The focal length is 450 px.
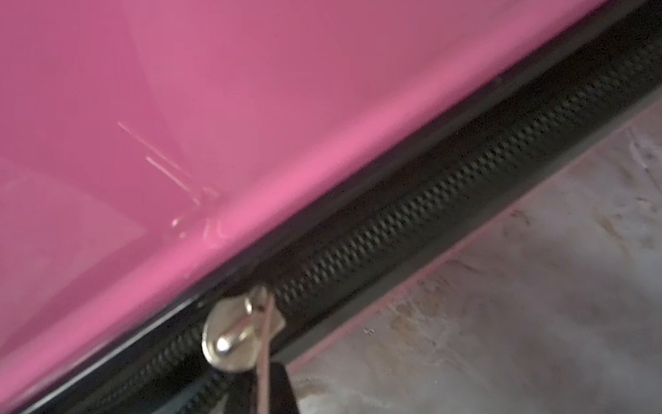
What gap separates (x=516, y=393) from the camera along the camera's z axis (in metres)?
0.187

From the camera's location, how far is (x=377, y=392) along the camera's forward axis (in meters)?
0.193

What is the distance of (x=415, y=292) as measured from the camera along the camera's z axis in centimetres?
20.1

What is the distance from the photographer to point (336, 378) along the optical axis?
0.196 m

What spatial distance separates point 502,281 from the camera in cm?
19.8

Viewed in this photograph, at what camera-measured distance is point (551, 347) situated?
0.622 ft

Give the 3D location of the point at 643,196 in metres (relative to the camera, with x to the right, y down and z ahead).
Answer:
(0.120, -0.007, 0.199)

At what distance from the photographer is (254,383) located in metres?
0.090

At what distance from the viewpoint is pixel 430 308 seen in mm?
198

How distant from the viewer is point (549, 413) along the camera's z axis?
184 millimetres
